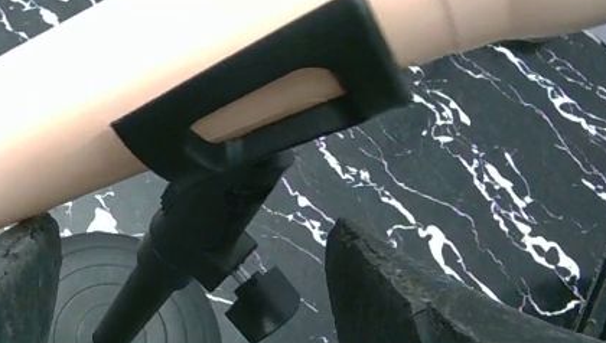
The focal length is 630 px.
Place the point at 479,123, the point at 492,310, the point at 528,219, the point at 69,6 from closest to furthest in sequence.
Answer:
the point at 492,310 → the point at 69,6 → the point at 528,219 → the point at 479,123

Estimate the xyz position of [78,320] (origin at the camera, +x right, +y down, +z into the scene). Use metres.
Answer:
(-0.105, 0.070, 0.282)

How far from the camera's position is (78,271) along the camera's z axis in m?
0.295

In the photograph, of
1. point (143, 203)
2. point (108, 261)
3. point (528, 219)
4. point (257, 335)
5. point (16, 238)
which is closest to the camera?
point (16, 238)

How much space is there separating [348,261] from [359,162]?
292 millimetres

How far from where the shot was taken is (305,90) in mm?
97

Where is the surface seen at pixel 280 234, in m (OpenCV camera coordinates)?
(-0.014, 0.036, 0.362)

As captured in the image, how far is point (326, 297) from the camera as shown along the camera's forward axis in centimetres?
35.4

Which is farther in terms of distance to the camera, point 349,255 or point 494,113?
point 494,113

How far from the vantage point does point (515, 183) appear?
1.559 ft

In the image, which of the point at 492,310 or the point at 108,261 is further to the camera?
the point at 108,261

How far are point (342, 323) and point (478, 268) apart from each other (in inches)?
11.87

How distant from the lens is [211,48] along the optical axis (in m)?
0.094

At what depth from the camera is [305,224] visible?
374 millimetres

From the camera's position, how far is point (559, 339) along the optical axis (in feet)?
0.275

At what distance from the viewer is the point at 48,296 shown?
0.430ft

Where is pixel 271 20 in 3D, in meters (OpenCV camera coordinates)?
(-0.005, -0.022, 0.092)

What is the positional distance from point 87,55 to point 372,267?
0.061m

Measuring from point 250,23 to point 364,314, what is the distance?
58 millimetres

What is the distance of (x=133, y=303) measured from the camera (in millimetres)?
220

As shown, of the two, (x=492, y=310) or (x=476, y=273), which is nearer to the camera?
(x=492, y=310)

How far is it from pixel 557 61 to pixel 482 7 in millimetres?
534
